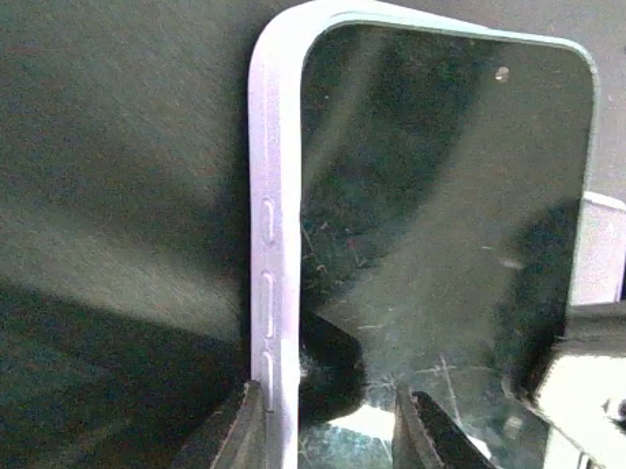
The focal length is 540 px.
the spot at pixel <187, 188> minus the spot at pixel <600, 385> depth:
-3.1 cm
